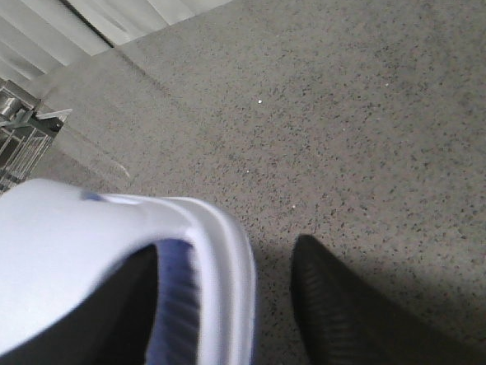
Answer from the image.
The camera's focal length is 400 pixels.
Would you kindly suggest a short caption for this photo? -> Blurry white object on a speckled surface
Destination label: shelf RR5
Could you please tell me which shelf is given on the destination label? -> The destination label gives shelf RR5.
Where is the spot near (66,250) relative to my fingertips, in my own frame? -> Left 46 mm, then up 6 mm, then forward 2 mm
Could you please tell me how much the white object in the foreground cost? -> I'm sorry, but the photo doesn't show what the white object cost.
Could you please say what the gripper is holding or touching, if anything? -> Dark, blurry shapes that may be the gripper's fingers appear near a white object with a dark inside, but I can't tell for sure whether they are holding it.
